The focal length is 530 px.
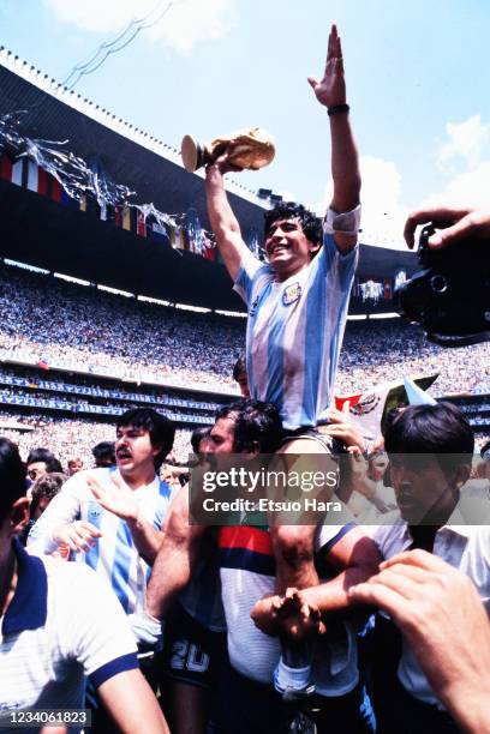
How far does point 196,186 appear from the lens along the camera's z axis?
81.6ft

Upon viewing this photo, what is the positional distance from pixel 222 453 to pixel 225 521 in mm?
263

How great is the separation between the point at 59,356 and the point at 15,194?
7.53m

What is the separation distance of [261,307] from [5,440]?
1347 mm

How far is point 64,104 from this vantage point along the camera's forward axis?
19.8 m

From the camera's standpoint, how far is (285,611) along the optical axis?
64.3 inches

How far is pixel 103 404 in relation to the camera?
2734cm

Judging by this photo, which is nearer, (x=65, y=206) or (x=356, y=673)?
(x=356, y=673)

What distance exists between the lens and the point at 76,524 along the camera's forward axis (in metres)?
2.23

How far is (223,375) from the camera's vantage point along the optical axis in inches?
1264

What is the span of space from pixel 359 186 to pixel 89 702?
226 cm

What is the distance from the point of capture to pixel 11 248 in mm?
26266

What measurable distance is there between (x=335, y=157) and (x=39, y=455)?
573cm

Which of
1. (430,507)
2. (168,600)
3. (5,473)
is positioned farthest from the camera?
(168,600)

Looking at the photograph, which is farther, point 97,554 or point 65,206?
point 65,206

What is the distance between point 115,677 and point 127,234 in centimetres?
2663

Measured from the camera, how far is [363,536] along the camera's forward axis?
188 cm

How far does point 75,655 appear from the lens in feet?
4.96

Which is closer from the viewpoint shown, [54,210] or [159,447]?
[159,447]

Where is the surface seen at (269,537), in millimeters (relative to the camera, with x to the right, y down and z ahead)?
(91, 631, 1960)

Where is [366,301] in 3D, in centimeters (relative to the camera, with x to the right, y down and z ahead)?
(809, -435, 3531)

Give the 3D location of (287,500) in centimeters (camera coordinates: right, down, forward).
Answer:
(15, 46, 183)

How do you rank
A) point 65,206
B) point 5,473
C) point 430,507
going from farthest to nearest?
point 65,206 → point 430,507 → point 5,473
